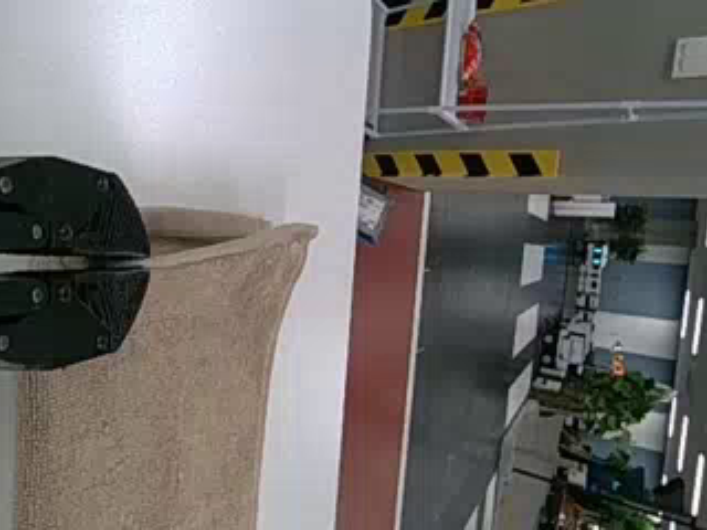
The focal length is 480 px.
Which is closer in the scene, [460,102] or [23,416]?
[23,416]

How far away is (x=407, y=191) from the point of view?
2.737 m

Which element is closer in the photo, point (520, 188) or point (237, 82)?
point (237, 82)

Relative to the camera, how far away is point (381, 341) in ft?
8.648

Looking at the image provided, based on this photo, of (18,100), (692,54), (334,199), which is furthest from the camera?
(692,54)

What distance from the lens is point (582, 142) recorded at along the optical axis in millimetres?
1740

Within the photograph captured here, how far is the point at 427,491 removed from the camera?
11.863 feet

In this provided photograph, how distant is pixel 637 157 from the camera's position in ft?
5.472

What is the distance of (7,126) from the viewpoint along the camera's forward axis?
17.8cm

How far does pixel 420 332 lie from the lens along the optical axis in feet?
10.278

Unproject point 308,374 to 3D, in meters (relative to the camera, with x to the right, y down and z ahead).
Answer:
(-0.038, 0.089, 0.389)

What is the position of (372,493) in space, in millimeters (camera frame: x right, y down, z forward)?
(101, 1319, 2772)

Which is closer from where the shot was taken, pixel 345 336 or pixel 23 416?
pixel 23 416

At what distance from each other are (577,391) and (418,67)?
25.038 feet

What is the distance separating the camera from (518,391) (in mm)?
6895

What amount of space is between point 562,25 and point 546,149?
1.438 feet

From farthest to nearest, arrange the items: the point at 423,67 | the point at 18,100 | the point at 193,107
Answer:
the point at 423,67, the point at 193,107, the point at 18,100

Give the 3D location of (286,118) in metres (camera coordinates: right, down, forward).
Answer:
(-0.048, -0.103, 0.332)

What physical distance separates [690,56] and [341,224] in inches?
66.92

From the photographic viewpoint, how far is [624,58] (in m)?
1.678

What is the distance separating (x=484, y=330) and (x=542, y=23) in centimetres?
334.3

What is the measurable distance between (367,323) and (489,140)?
3.521 ft

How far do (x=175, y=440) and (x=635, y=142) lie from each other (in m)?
1.811
